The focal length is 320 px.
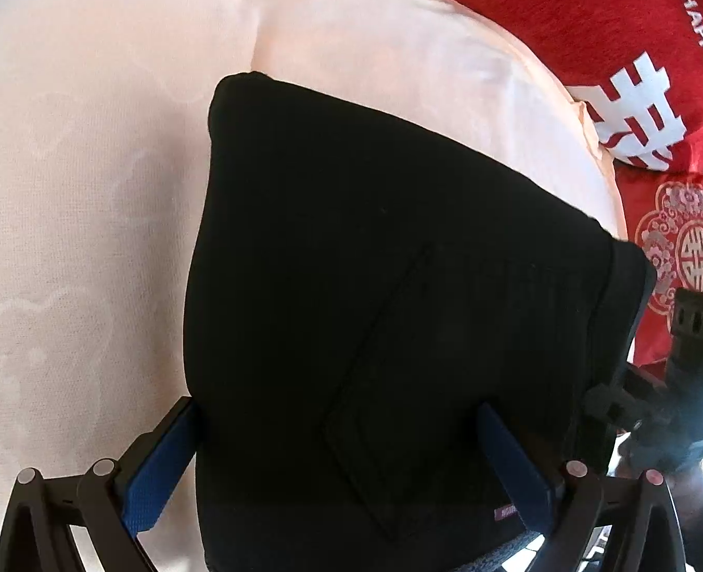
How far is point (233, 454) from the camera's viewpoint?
0.089 meters

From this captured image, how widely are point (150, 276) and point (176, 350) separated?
0.033 metres

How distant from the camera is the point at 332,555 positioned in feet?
0.293

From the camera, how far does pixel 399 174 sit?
0.350 ft

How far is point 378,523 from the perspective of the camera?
3.75 inches

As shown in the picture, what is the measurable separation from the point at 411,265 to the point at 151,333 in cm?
10.5

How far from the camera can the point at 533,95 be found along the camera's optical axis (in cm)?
29.4

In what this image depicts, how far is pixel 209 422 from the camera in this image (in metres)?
0.091

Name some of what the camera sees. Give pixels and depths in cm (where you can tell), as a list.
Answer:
- peach sheet (50, 211)
- folded black pants (388, 315): 10.3 cm

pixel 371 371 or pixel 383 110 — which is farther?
pixel 383 110

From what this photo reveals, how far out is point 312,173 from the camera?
0.098 m

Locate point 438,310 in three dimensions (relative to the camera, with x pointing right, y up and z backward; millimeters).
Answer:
(31, -8, -110)

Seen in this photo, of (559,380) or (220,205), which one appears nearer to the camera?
(220,205)

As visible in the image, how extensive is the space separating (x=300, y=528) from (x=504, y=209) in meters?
0.149

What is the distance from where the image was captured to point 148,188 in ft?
0.368

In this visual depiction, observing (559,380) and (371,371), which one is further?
(559,380)

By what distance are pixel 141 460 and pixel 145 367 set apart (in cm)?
5.7

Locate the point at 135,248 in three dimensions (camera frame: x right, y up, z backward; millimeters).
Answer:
(-88, 17, -109)
